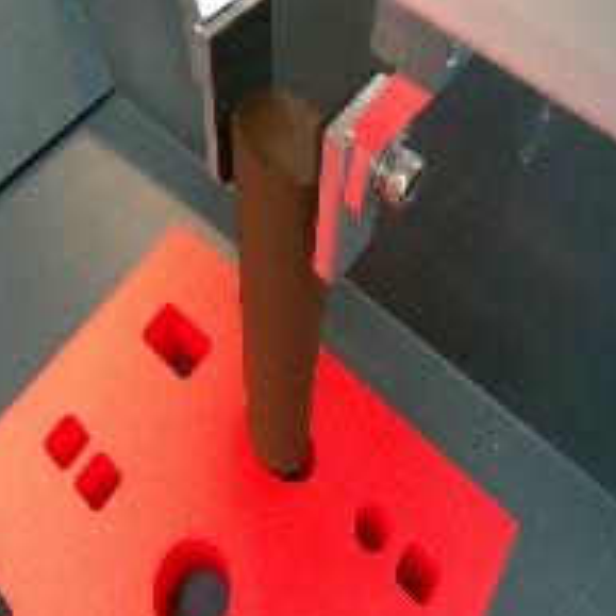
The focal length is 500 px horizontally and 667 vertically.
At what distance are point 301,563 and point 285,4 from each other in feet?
0.825

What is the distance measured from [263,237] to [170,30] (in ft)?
0.891

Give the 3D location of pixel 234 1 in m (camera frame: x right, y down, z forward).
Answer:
(-0.020, -0.062, 0.132)

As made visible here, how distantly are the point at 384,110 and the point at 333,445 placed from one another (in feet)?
0.560

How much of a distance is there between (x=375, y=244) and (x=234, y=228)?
4.25 inches

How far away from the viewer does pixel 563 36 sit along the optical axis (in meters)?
0.064

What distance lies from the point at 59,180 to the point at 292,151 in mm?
317

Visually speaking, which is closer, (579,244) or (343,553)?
(343,553)

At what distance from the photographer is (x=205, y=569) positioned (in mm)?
268

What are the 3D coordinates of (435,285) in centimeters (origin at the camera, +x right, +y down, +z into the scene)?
(8.2, -1.1, 33.1)

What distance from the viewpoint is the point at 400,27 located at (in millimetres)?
101

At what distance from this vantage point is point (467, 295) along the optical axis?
1.055ft

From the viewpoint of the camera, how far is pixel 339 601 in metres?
0.228

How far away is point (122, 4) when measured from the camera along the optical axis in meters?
0.380

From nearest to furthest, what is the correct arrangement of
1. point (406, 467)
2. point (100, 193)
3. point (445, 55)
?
1. point (445, 55)
2. point (406, 467)
3. point (100, 193)

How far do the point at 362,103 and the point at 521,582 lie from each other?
0.833ft

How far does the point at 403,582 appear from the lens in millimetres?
267

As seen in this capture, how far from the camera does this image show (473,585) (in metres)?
0.238

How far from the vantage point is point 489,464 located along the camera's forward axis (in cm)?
31.9

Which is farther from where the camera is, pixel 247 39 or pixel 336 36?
pixel 336 36

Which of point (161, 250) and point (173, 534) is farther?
point (161, 250)

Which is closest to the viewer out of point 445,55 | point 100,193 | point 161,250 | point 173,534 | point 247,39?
point 445,55

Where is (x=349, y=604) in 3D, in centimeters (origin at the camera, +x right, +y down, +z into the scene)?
(1.8, 10.1, 22.9)
